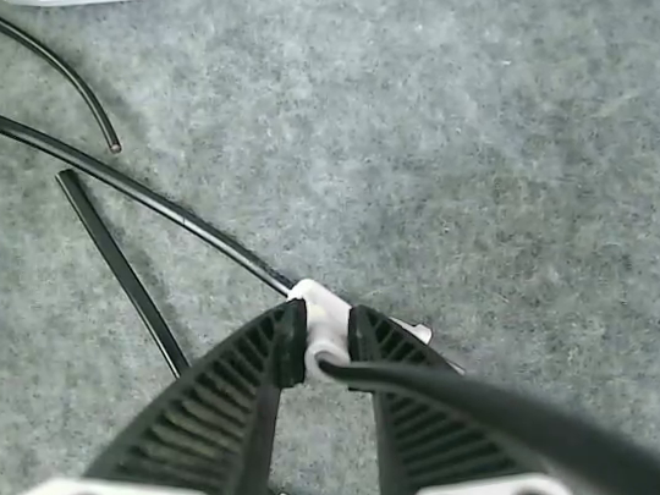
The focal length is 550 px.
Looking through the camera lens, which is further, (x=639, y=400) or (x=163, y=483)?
(x=639, y=400)

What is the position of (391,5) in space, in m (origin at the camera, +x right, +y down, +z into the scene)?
(0.020, -0.079, 0.179)

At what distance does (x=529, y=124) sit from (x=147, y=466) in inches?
5.96

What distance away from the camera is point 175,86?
18.3 cm

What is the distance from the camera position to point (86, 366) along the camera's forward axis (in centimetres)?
18.9

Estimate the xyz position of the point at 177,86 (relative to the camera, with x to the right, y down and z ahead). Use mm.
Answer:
(-50, -53, 183)

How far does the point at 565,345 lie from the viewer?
182mm

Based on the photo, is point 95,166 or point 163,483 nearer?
point 163,483

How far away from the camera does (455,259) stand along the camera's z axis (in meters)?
0.183

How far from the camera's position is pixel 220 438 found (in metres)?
0.090

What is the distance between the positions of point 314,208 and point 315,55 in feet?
0.165

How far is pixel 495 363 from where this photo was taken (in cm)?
18.4

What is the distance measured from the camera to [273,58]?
0.181 metres

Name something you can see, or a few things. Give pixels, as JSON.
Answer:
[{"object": "white plug", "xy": [318, 331]}]

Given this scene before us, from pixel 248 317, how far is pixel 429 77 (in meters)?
0.099

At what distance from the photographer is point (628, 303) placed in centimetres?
18.0

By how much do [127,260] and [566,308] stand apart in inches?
5.73
